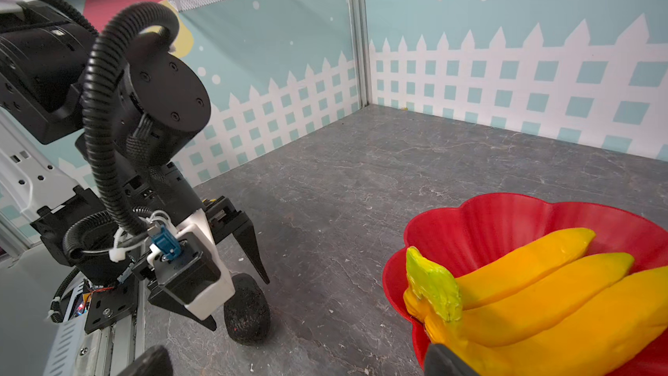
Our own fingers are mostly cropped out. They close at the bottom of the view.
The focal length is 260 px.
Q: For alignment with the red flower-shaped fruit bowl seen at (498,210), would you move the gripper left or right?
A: right
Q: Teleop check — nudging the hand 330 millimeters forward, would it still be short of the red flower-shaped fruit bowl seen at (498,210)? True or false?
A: False.
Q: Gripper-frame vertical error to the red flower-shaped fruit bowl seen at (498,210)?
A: 49 millimeters down.
